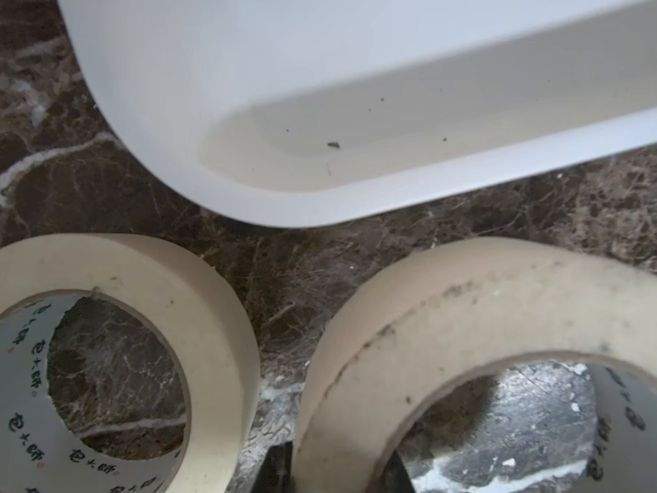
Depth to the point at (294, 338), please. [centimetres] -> 15.7 cm, roughly.
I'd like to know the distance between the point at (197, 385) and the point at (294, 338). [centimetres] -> Approximately 4.7 cm.
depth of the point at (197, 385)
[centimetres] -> Depth: 12.1 cm.
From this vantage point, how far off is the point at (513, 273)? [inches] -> I'd say 2.8 in.
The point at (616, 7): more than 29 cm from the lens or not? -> nope
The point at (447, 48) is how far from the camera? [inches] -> Looks like 6.0 in.
